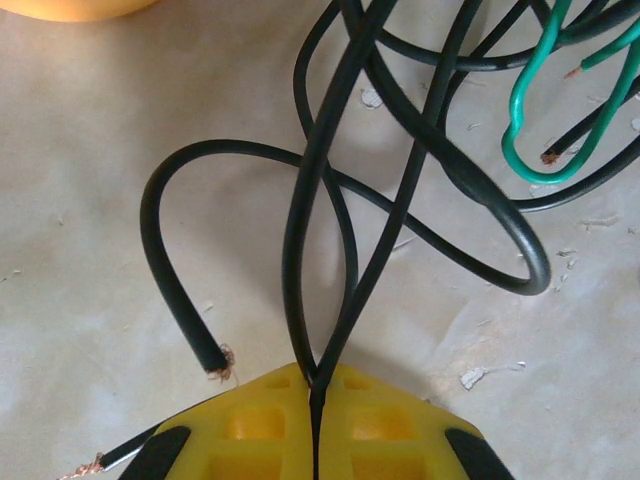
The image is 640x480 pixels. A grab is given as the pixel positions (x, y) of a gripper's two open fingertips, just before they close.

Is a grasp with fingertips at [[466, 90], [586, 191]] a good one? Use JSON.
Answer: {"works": true}

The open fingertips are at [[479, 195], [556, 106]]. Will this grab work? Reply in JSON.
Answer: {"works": true}

